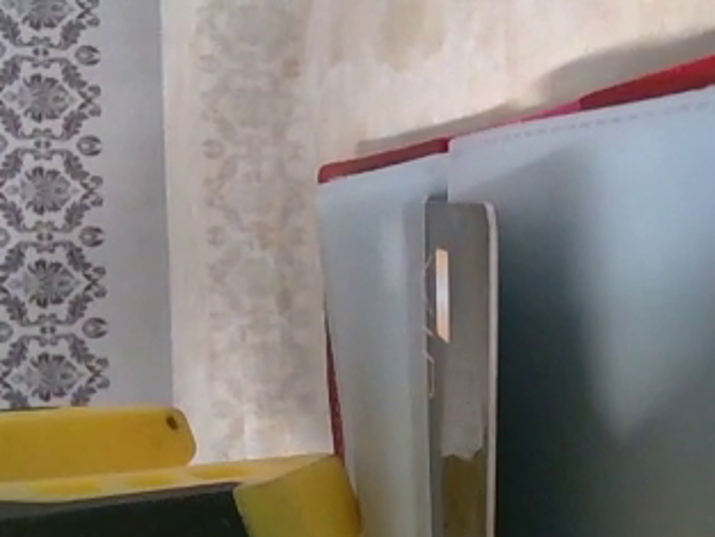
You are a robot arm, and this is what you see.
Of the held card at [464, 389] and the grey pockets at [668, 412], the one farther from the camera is the held card.
